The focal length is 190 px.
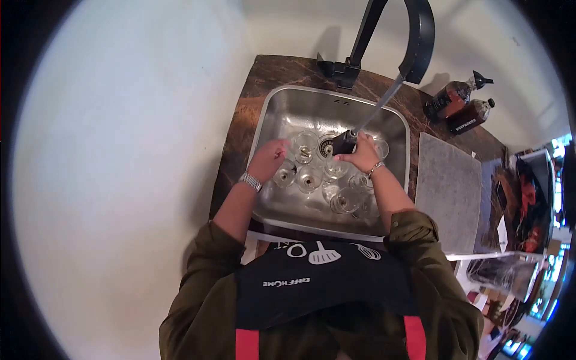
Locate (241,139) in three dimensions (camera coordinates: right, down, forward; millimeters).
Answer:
(-155, -136, 505)

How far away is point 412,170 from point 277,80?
0.516 m

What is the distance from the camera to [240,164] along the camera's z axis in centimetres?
49.6

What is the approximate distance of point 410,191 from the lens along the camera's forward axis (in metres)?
0.482

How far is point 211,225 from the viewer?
13.33 inches

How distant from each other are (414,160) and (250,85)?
578 millimetres

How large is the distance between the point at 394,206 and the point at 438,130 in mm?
441

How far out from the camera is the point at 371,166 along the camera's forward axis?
40.4 centimetres

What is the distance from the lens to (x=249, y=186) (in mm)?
388

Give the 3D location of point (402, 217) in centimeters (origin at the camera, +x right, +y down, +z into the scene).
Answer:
(21.3, 6.0, 31.9)

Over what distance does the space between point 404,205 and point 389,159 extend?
296 mm

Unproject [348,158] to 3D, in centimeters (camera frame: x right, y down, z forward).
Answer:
(13.0, -7.0, 44.0)

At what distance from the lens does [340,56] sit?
49.7cm

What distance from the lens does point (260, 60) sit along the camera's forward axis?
536mm

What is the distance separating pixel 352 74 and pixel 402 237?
0.452 meters

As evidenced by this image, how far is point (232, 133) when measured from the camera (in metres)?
0.510

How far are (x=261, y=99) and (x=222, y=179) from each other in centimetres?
27.0

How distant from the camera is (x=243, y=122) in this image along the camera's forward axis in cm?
51.2
